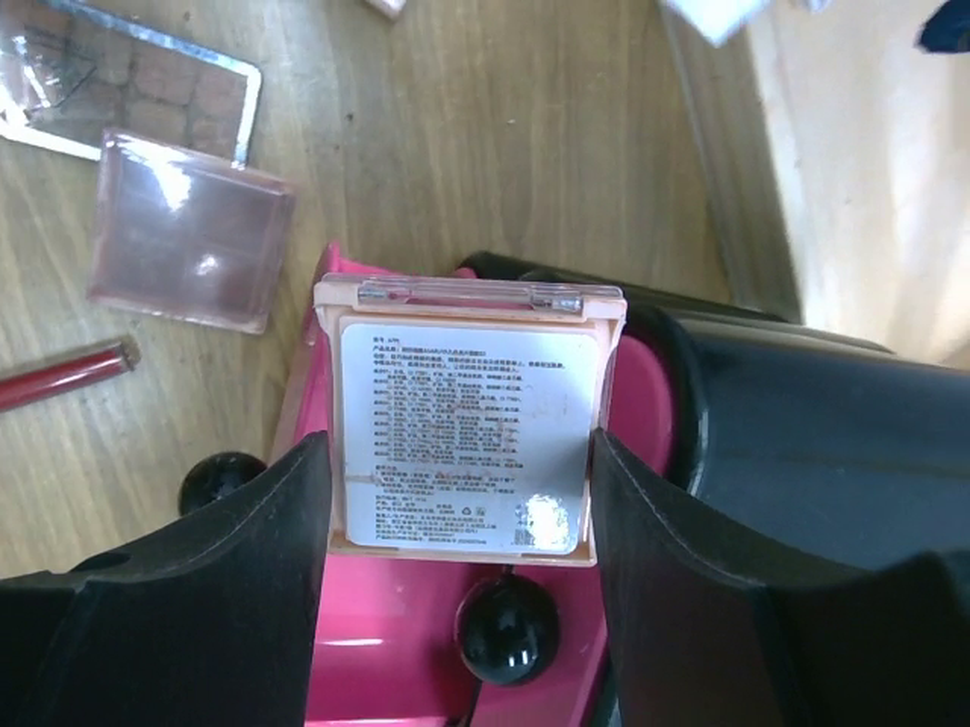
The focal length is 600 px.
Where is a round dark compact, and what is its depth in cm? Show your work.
Pixel: (506, 620)
Edges: (458, 629), (558, 629)
Size in the image = 558 - 458 = 100 px
Real size ≈ 2.8 cm
Depth = focal length × real size / size in the image = 600 × 2.8 / 100 = 16.8 cm
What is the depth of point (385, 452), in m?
0.14
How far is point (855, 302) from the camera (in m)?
0.40
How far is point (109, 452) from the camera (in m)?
0.26
